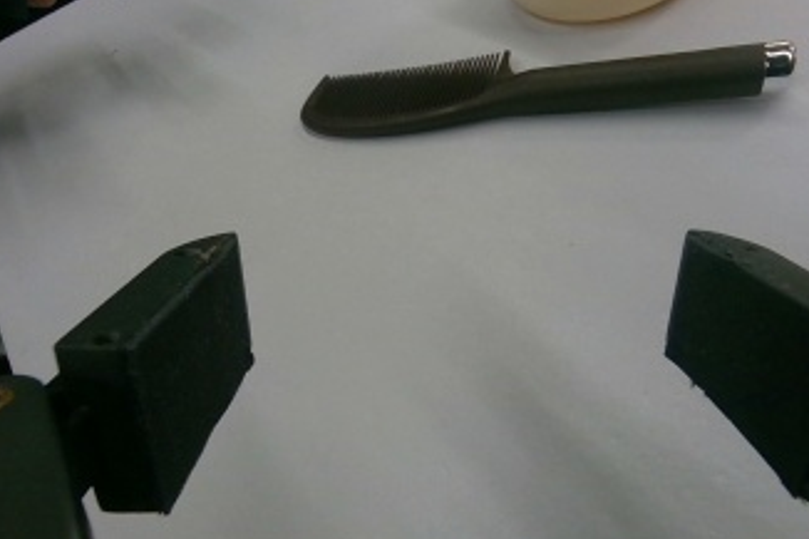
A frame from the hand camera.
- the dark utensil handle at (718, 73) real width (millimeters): 19
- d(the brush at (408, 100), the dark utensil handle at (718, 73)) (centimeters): 13
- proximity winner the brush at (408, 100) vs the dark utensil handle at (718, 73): dark utensil handle
